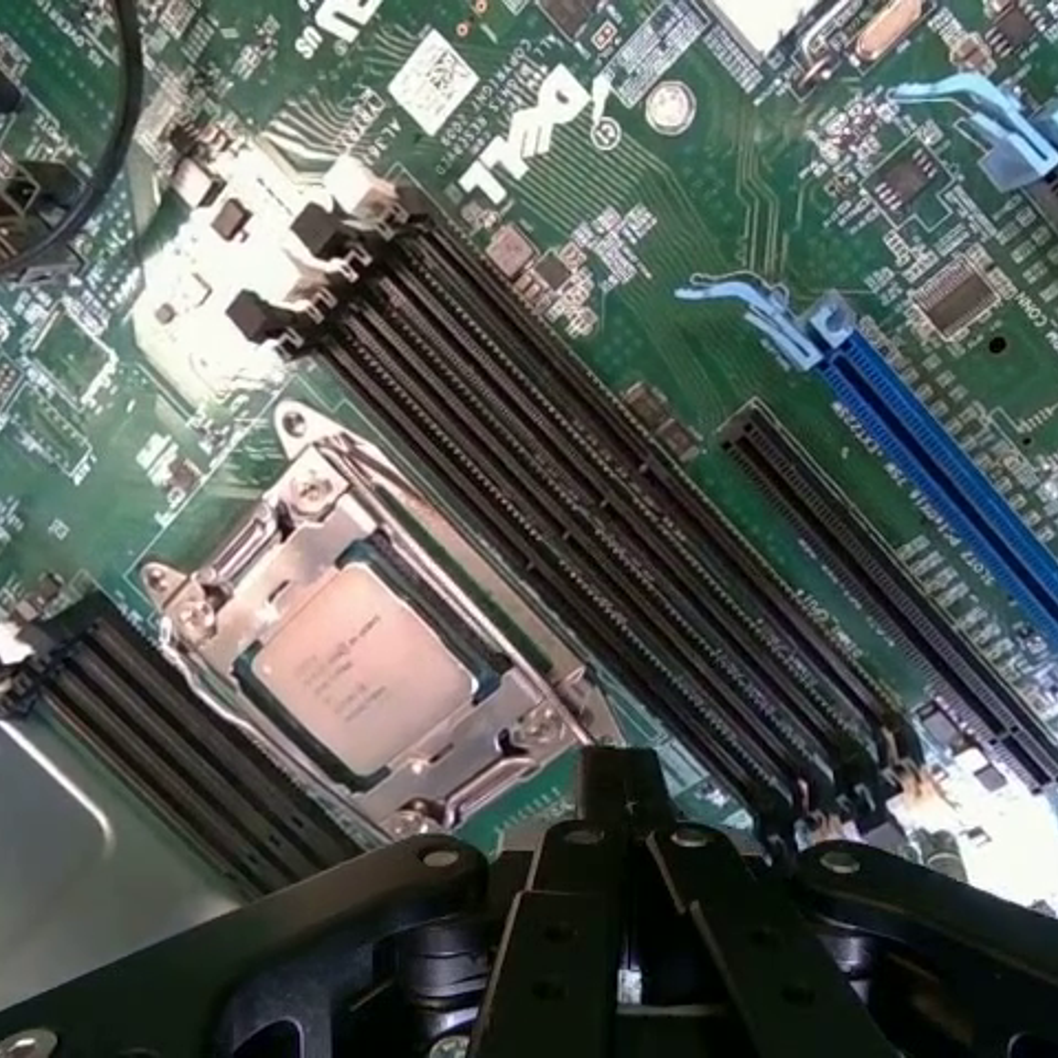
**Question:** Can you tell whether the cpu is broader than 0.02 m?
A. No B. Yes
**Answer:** B

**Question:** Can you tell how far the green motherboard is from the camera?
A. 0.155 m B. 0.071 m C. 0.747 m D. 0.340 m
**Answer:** A

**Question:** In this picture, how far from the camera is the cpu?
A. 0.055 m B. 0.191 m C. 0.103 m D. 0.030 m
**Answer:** B

